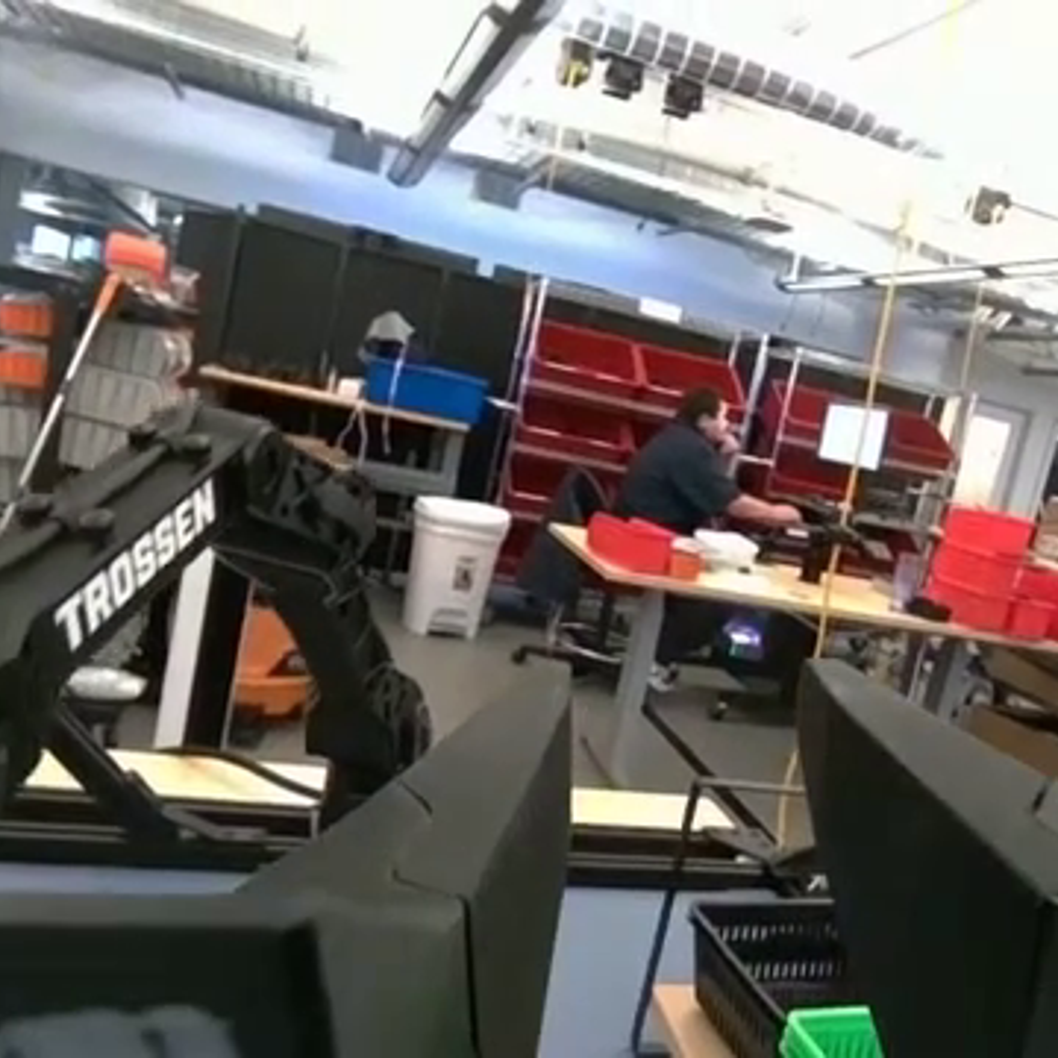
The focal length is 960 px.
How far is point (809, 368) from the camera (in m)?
4.749
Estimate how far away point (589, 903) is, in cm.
71.8
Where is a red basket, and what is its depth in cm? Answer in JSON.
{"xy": [583, 357], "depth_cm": 426.4}
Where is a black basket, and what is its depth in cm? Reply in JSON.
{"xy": [774, 950], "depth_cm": 60.6}
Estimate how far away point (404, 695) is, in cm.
69.3
